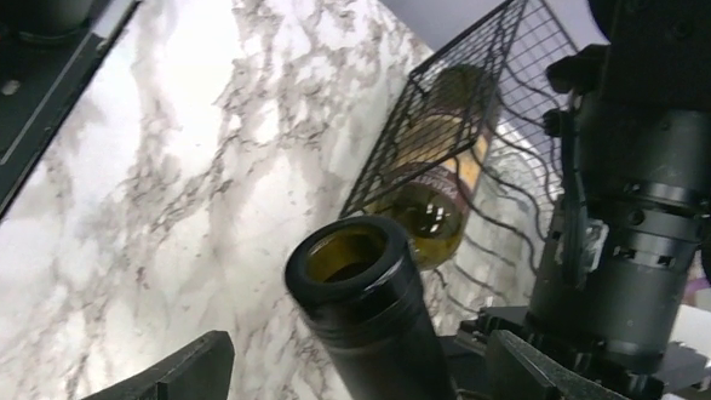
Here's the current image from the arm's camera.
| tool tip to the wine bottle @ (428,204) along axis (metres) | 0.212 |
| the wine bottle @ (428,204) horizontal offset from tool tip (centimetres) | 4.2 to the right |
